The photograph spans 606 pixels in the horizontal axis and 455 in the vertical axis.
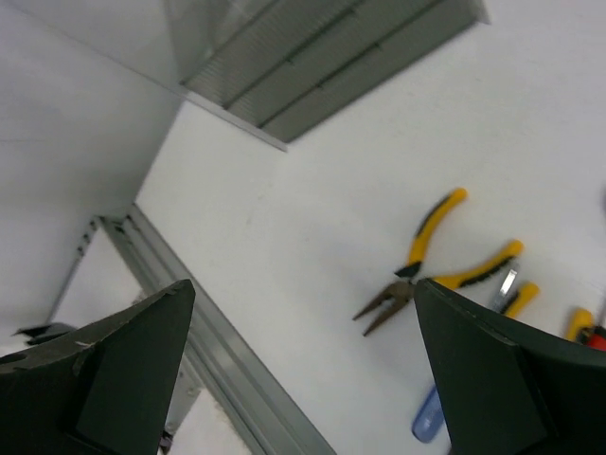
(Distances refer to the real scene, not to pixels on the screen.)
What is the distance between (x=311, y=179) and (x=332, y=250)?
8.9cm

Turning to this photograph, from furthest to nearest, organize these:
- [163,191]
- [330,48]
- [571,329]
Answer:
1. [163,191]
2. [330,48]
3. [571,329]

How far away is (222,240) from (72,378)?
431mm

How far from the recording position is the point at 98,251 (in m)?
0.68

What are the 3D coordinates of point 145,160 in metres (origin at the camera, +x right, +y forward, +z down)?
(-0.322, 0.736, -0.138)

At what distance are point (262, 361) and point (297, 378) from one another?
5.2cm

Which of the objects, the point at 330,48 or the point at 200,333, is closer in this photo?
the point at 330,48

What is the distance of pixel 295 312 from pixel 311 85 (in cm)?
23.7

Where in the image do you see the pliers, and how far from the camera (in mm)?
(416, 270), 332 mm

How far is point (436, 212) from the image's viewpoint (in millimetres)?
327

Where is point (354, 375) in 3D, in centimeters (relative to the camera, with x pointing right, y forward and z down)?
(4.5, 35.8, 14.0)

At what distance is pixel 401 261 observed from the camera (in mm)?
351

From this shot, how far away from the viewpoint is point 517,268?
294mm

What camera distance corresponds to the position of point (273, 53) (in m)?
0.32

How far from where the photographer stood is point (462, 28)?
34.7 cm

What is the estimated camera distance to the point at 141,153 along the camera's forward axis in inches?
28.51

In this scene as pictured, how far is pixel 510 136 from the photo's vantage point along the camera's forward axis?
0.32 m

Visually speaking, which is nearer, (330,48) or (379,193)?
(330,48)
